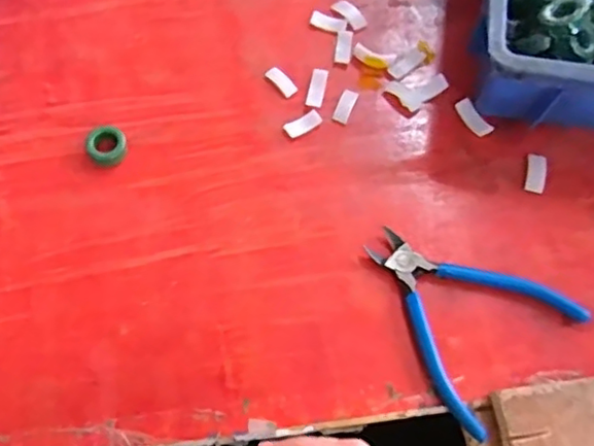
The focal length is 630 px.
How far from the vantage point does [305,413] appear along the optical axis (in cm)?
41.7

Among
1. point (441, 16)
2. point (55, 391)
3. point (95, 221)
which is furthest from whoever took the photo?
point (441, 16)

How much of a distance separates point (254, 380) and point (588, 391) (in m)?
0.217

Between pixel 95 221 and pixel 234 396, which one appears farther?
pixel 95 221

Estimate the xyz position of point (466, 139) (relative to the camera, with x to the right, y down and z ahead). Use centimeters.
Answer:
(13.0, -6.3, 51.6)

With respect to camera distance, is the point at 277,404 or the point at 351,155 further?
the point at 351,155

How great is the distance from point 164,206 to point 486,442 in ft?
0.923

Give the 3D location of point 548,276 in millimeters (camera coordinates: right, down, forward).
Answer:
(177, 40, 472)

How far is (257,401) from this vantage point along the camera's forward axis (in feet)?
1.374

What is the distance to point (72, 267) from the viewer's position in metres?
0.448

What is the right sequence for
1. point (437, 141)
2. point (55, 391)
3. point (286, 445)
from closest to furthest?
point (286, 445)
point (55, 391)
point (437, 141)

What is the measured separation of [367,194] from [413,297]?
0.287 feet

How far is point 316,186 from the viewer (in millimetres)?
491

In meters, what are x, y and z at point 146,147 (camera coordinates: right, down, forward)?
(-0.122, -0.060, 0.499)

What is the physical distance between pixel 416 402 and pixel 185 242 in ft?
0.652

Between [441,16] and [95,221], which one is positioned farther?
[441,16]

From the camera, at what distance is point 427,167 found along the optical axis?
0.505 metres

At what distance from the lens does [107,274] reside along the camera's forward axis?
1.471 feet

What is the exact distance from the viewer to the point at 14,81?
513 millimetres

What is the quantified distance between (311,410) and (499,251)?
183 mm

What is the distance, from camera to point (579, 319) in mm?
457

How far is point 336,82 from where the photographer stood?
530mm

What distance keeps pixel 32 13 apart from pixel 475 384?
0.473 m
